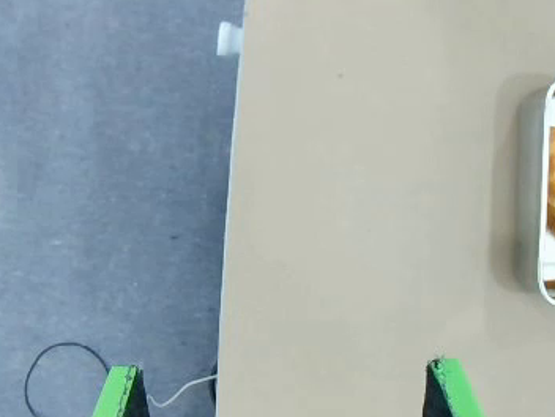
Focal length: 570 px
(1) Find the real distance, not the image one, between point (286,13) and the table at (368,157). In centimetres, please. Digits only.
Solution: 12.7
(2) Find the real distance, not the image one, between point (410,114) and point (81,291). In centimetres, please. Digits only.
Solution: 108.3
(3) Find the real distance, not the image one, between point (500,362) and point (82,16). In centimetres, please. Digits only.
Solution: 119.9
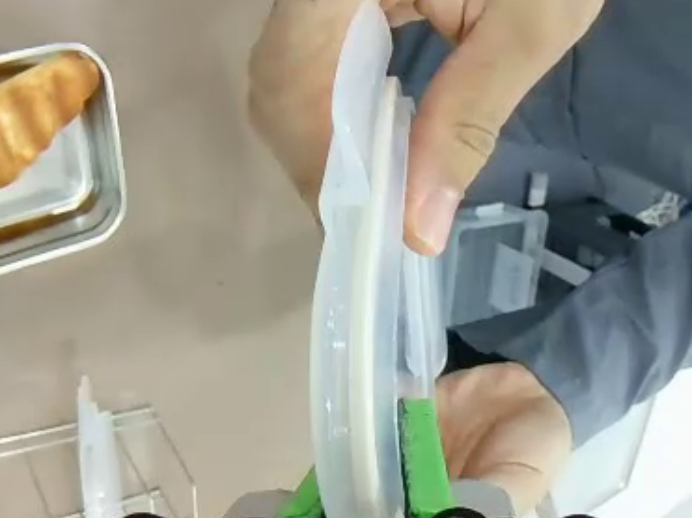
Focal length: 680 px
(4) Find the real distance, not the image one, between point (71,302) and point (8,300). In centimetres, please. Digits only.
Solution: 4.7
(5) Find the real distance, not the image one, between point (105,86) and point (64,148). In centimetres, please. Digits only.
Solution: 6.0
(6) Find the real distance, not the image one, between point (194,81) and point (282,289). In centimetres, please. Digits only.
Solution: 18.3
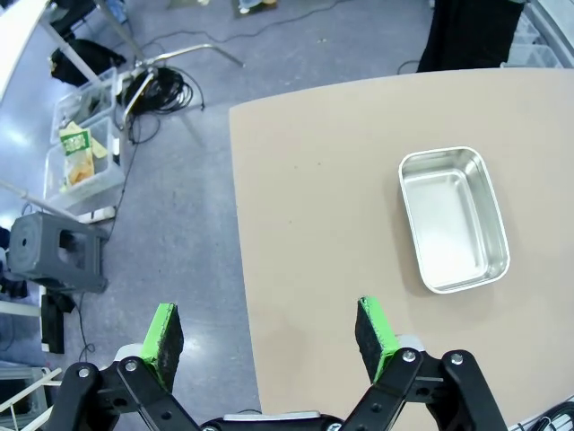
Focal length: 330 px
(7) Find the real distance, not the image one, between point (411,14) and the grey stool at (54,251). In centimetres, please. Digits only.
Solution: 235.6
(8) Find the real distance, not the image one, between point (318,355) and point (47,83). In centimetres, please. Digits only.
Solution: 307.1
(9) Find the real distance, not the image one, between point (492,382) and point (395,264). In centimetres, please. Digits only.
Solution: 23.1
